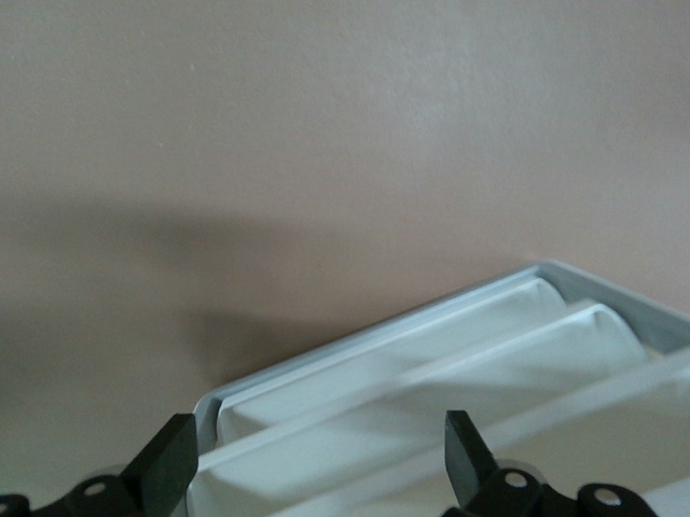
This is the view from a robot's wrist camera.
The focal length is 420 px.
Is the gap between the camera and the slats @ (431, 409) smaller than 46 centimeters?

Yes.

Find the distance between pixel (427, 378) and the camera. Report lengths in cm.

22.6 centimeters.

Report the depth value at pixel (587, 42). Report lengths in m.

0.275 meters.

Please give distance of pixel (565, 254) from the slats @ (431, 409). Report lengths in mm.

170 millimeters.

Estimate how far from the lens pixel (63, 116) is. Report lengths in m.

0.259 meters.

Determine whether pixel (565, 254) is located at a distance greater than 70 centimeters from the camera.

No.

